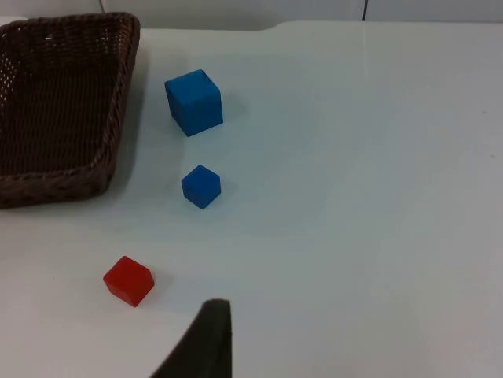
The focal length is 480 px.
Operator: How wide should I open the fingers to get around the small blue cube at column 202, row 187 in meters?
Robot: 0.039 metres
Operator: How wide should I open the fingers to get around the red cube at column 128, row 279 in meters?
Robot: 0.040 metres
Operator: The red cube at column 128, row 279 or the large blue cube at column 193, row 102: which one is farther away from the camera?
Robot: the large blue cube
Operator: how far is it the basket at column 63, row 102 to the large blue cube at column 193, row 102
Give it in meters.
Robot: 0.186 metres
